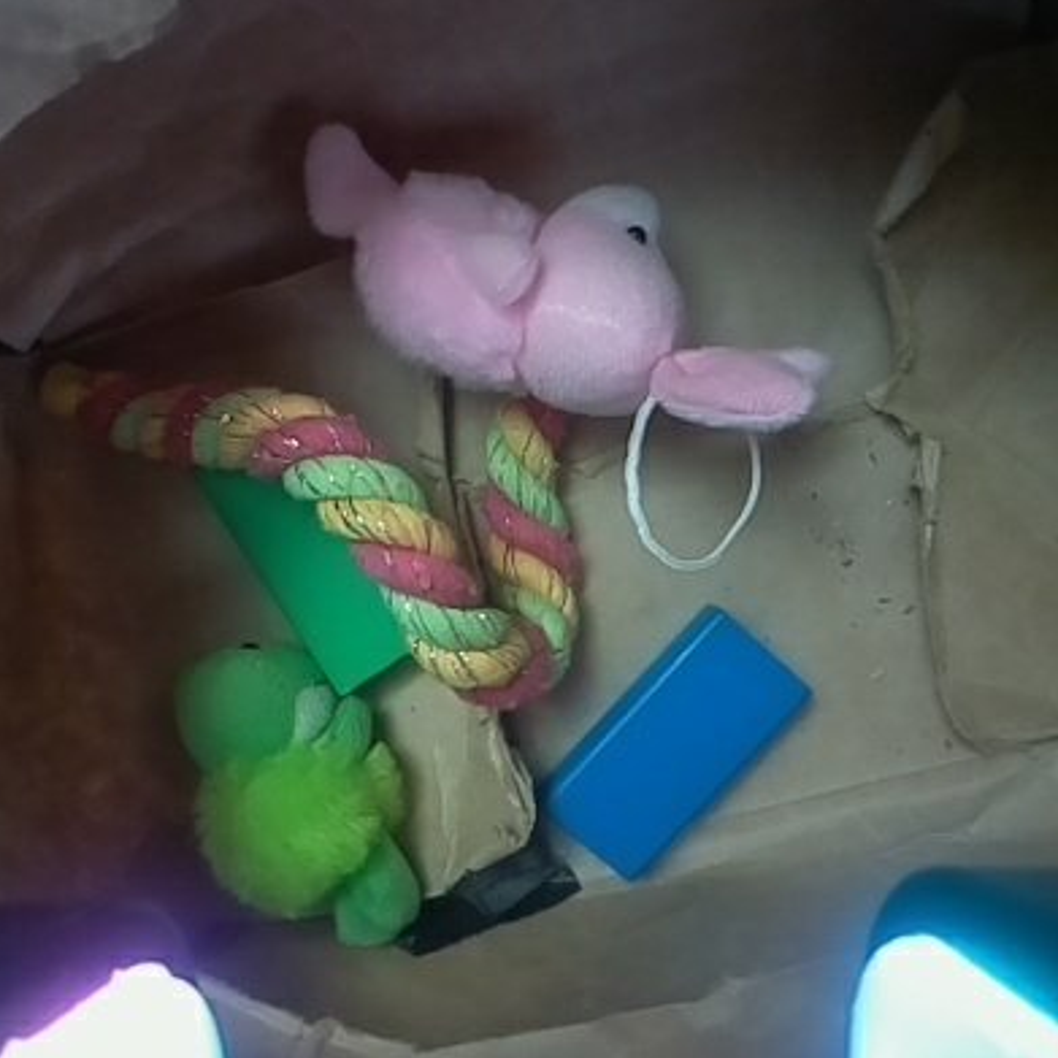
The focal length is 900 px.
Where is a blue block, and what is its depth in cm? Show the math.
Position in the image: (718, 696)
Edge pixels: (580, 841), (763, 648)
Size in pixels = √((763 − 580)² + (841 − 648)²) = 266 px
Real size ≈ 6.2 cm
Depth = focal length × real size / size in pixels = 900 × 6.2 / 266 = 21.0 cm
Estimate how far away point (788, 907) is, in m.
0.192
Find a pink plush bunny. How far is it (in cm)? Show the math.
Position in the image: (556, 307)
Edge pixels: (538, 397), (582, 193)
Size in pixels = √((582 − 538)² + (397 − 193)²) = 209 px
Real size ≈ 3.8 cm
Depth = focal length × real size / size in pixels = 900 × 3.8 / 209 = 16.4 cm
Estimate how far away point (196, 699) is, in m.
0.202
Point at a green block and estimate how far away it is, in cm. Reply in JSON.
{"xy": [334, 604], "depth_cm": 20.6}
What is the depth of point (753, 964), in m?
0.168
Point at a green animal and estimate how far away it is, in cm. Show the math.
Position in the image: (299, 805)
Edge pixels: (198, 817), (400, 778)
Size in pixels = √((400 − 198)² + (817 − 778)²) = 206 px
Real size ≈ 4.6 cm
Depth = focal length × real size / size in pixels = 900 × 4.6 / 206 = 20.1 cm
